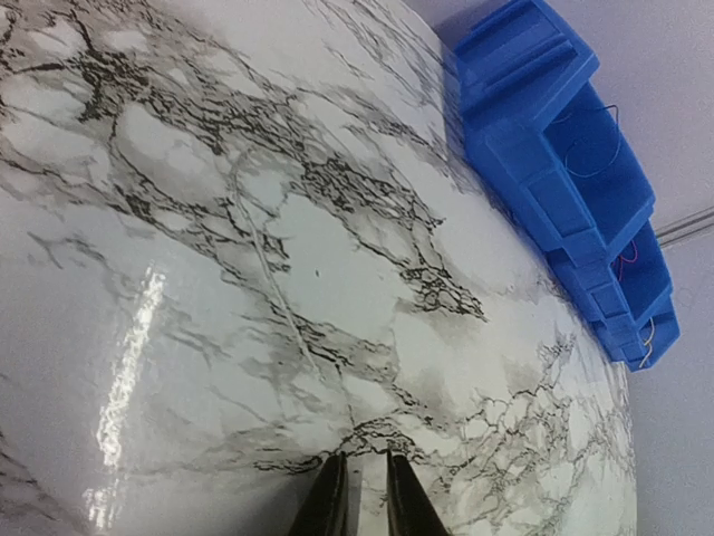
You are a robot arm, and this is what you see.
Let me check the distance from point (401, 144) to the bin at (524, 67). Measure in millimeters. 120 mm
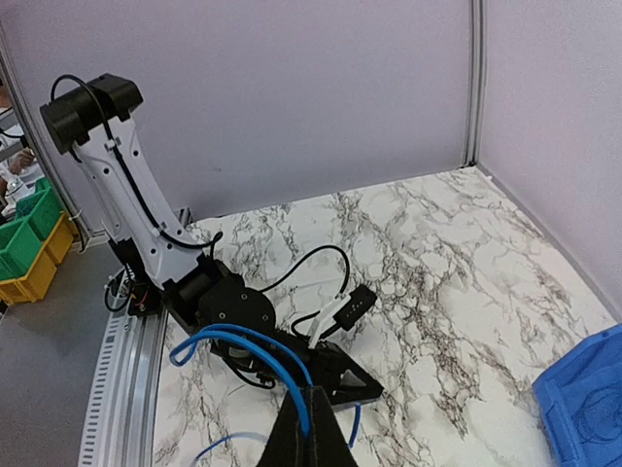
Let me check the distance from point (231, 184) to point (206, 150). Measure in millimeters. 103 mm
